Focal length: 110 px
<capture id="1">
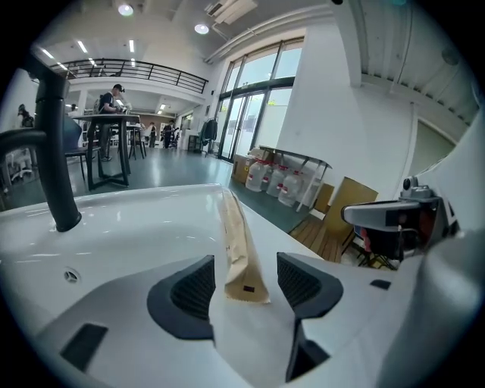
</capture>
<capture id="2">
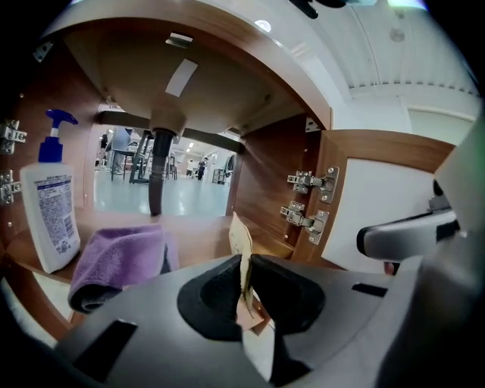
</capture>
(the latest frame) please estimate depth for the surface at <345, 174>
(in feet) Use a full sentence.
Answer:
The distance from the camera to the surface at <345, 174> comes out to 0.5 feet.
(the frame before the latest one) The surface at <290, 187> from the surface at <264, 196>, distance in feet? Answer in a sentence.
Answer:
The straight-line distance between the surface at <290, 187> and the surface at <264, 196> is 1.3 feet.
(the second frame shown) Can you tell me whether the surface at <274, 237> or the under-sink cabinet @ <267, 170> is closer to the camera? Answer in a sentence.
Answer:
Of the surface at <274, 237> and the under-sink cabinet @ <267, 170>, nearest the camera position is the surface at <274, 237>.
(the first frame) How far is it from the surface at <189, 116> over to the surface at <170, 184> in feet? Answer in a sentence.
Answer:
Measured in 3D, the distance from the surface at <189, 116> to the surface at <170, 184> is 18.1 feet.
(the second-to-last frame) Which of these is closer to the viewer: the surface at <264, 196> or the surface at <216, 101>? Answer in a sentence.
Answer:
The nearer to the camera, of the surface at <264, 196> and the surface at <216, 101>, is the surface at <264, 196>.
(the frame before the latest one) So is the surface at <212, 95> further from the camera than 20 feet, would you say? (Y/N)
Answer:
N
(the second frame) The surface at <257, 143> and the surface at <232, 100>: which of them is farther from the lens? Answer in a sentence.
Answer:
Out of the surface at <257, 143> and the surface at <232, 100>, the one further from the camera is the surface at <257, 143>.
